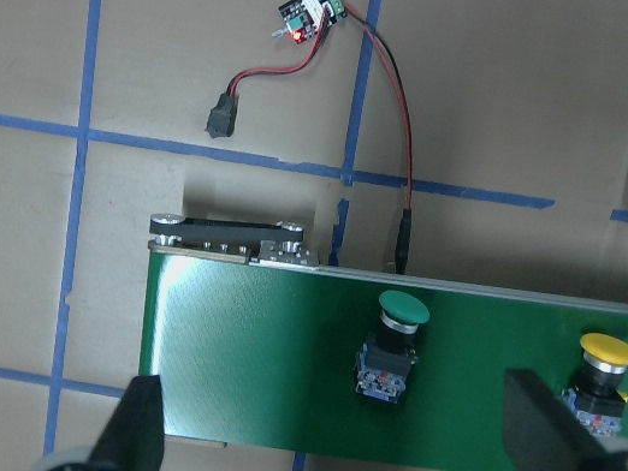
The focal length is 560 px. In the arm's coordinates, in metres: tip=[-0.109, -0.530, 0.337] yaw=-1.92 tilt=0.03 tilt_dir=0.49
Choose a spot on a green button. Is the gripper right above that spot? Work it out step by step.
Green button: pixel (400, 305)
Spot straight below the gripper: (310, 213)
Offset right in the picture ≈ 0.063 m
Offset up in the picture ≈ -0.057 m
Picture right, in the arm's axes = (cos(yaw), sin(yaw)) = (cos(-1.92), sin(-1.92)) = (-0.342, -0.940)
Picture up, in the arm's axes = (-sin(yaw), cos(yaw)) = (0.940, -0.342)
Move = offset right * picture right + offset up * picture up = 0.063 * (-0.342, -0.940) + (-0.057) * (0.940, -0.342) = (-0.075, -0.040) m
Target = tip + move = (-0.109, -0.530) + (-0.075, -0.040) = (-0.184, -0.570) m
Length of the move = sqrt((-0.075)^2 + (-0.040)^2) = 0.085 m
Lined up (within 0.02 m)? 0.085 >= 0.02, so no
